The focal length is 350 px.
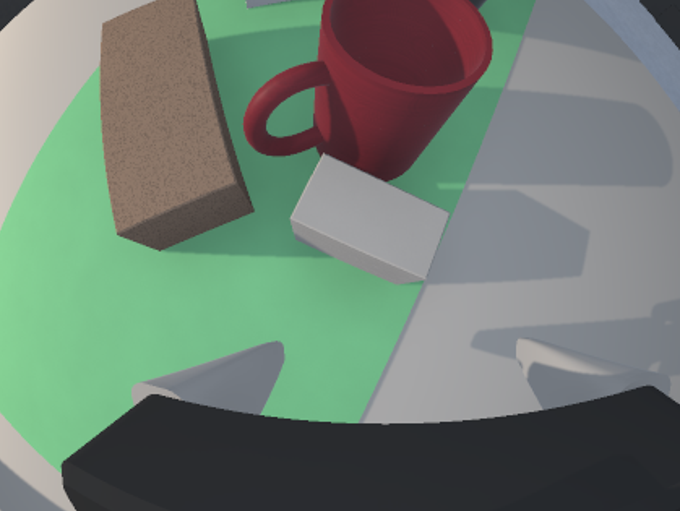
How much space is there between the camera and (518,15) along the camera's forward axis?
23.0cm

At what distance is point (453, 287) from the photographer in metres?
0.20

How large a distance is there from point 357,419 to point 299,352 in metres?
0.05

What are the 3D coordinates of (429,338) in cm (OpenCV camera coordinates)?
(4.9, 4.8, 19.2)

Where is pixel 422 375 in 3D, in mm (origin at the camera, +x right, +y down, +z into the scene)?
(45, 70, 189)

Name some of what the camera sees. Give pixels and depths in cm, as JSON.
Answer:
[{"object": "box", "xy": [369, 223], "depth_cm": 14.1}, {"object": "mug", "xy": [393, 44], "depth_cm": 16.0}]

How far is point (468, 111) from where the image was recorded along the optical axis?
0.21 m

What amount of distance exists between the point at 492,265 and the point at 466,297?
0.089ft

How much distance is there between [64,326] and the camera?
17.3cm

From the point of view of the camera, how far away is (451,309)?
0.20 meters

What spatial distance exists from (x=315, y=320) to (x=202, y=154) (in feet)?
0.33

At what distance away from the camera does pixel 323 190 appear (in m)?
0.14

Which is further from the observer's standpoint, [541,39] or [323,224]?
[541,39]

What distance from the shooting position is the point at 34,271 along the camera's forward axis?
0.570 feet

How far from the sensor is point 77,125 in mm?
187

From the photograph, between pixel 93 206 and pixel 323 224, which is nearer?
pixel 323 224

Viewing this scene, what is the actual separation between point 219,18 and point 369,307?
224 mm
